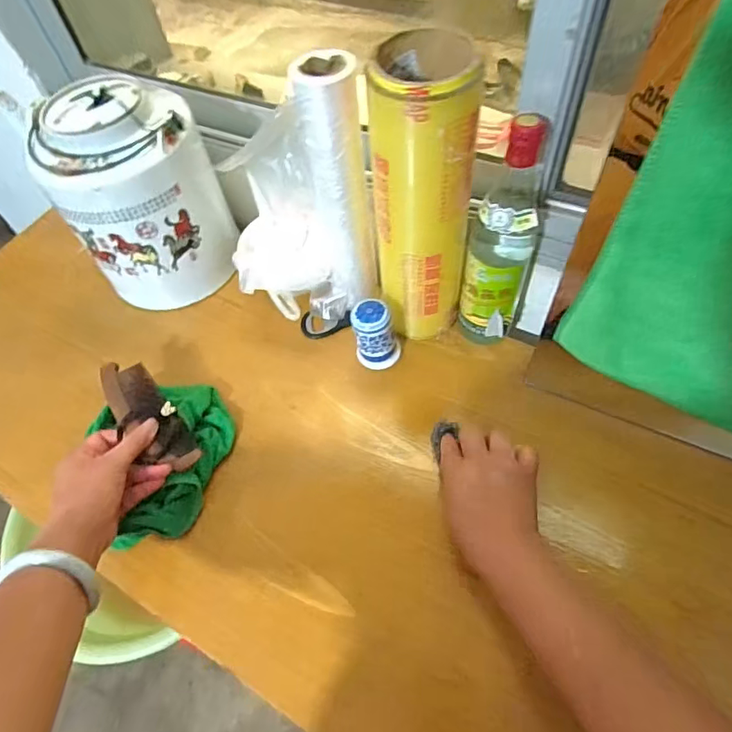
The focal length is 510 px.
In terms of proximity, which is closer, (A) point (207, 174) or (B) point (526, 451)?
(B) point (526, 451)

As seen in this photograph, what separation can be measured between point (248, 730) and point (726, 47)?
1405 millimetres

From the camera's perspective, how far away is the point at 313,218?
0.582 metres

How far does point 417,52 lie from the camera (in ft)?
1.374

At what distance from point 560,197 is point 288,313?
31.9 centimetres

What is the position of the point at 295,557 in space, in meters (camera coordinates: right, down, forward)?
(-0.070, 0.190, 0.503)

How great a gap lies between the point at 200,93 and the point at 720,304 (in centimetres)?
66.6

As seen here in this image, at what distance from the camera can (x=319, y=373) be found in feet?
2.003

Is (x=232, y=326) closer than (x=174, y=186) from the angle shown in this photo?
No

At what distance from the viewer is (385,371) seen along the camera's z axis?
608 mm

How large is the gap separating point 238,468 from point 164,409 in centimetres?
9.9

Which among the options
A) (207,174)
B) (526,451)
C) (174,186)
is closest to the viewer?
(526,451)

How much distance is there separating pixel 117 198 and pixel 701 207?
0.535m

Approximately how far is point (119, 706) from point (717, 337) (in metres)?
1.393

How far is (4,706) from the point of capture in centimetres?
28.9

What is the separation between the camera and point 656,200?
0.389 meters

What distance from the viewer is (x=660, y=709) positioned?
0.317 metres

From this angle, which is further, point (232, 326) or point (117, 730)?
point (117, 730)

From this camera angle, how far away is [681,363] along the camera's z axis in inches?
18.32

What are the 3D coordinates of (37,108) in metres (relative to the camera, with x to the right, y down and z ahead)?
(-0.358, -0.280, 0.553)

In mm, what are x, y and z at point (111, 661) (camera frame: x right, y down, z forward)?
(-310, 360, 620)

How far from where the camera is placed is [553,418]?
54.3cm

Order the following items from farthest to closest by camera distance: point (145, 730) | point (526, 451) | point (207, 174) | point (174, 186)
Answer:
point (145, 730)
point (207, 174)
point (174, 186)
point (526, 451)
